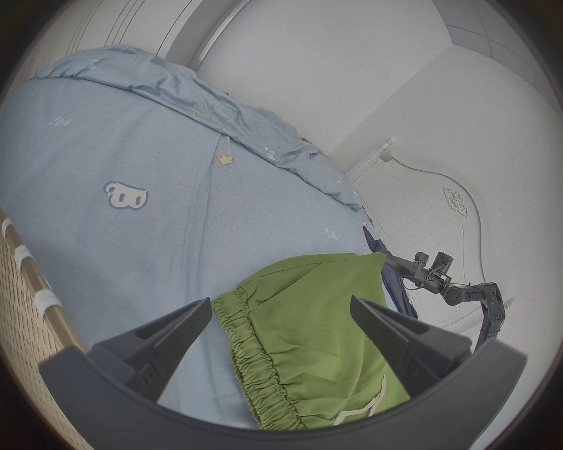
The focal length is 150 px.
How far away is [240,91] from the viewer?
972 millimetres

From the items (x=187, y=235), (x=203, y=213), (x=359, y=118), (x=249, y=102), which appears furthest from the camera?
(x=359, y=118)

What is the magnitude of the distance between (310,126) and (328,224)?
133.7 centimetres

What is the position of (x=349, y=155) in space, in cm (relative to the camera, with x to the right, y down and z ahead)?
(68.9, -70.9, 137.9)

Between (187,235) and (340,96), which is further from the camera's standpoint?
(340,96)

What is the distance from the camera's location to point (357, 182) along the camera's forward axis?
118.2 cm

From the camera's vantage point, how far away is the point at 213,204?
0.626 feet

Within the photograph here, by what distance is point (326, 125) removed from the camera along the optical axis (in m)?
1.341

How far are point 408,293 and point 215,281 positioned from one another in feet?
3.383

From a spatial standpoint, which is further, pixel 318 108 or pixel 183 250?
pixel 318 108

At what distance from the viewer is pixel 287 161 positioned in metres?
0.446

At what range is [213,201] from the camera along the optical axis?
19.5 centimetres

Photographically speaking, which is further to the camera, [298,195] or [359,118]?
[359,118]

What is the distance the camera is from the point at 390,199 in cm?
93.0

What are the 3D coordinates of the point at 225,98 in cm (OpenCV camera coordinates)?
(-15.1, -34.5, 32.5)

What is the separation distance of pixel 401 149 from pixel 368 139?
0.396 m

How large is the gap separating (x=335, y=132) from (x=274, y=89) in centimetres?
76.7

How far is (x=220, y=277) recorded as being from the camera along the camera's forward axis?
14.2 cm

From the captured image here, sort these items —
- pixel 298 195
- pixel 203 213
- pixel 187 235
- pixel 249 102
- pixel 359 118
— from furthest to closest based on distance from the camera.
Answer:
pixel 359 118, pixel 249 102, pixel 298 195, pixel 203 213, pixel 187 235

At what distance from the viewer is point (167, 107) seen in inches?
9.57

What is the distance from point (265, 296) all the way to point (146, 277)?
0.114 m

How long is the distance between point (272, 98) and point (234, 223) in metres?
1.382

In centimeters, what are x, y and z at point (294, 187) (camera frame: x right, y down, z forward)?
(3.6, -10.6, 41.3)
